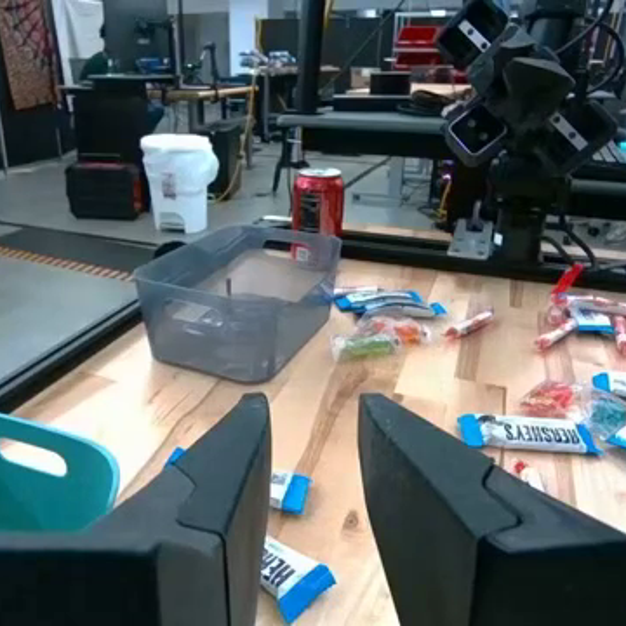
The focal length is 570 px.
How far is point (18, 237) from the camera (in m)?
3.932
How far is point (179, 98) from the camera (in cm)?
463.9
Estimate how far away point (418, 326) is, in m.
0.571
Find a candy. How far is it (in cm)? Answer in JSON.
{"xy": [508, 432], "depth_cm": 40.0}
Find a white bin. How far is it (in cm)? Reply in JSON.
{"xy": [179, 159], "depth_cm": 378.0}
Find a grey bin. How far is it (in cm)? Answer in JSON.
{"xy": [218, 324], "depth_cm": 46.4}
